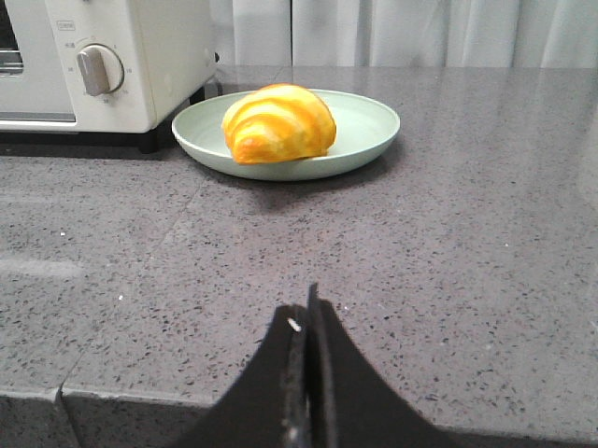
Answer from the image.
depth reading for the bread near (278, 124) ... 11.7 in.
depth reading for the point at (557, 273) ... 9.8 in.
depth reading for the point at (186, 41) ... 17.2 in.
depth reading for the point at (540, 386) ... 7.3 in.
